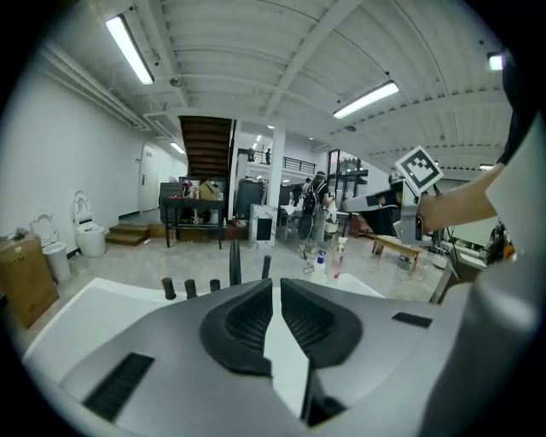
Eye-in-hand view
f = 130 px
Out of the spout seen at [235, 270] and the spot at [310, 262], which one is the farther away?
The spot at [310, 262] is further.
